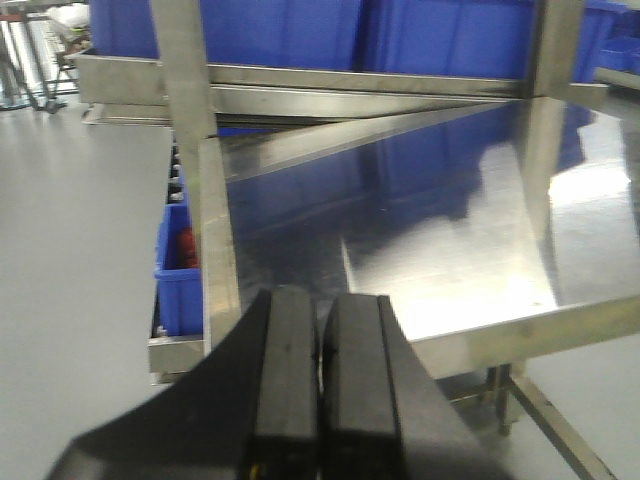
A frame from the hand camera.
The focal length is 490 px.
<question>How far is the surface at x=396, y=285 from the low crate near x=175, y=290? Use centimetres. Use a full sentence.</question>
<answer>Taking depth into account, the surface at x=396, y=285 and the low crate near x=175, y=290 are 64.7 centimetres apart.</answer>
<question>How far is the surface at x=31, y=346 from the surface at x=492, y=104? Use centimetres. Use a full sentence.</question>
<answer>Taking depth into account, the surface at x=31, y=346 and the surface at x=492, y=104 are 139.8 centimetres apart.</answer>
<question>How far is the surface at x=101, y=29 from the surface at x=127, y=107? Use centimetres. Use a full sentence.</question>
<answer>Taking depth into account, the surface at x=101, y=29 and the surface at x=127, y=107 are 13.4 centimetres apart.</answer>
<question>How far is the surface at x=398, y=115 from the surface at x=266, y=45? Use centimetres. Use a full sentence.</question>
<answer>Taking depth into account, the surface at x=398, y=115 and the surface at x=266, y=45 are 25.3 centimetres apart.</answer>
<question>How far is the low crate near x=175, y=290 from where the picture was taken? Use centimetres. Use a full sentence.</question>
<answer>From where the picture was taken, the low crate near x=175, y=290 is about 93.2 centimetres away.</answer>
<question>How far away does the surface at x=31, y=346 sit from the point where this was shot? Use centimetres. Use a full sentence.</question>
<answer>From the viewpoint of this photo, the surface at x=31, y=346 is 145.4 centimetres away.</answer>
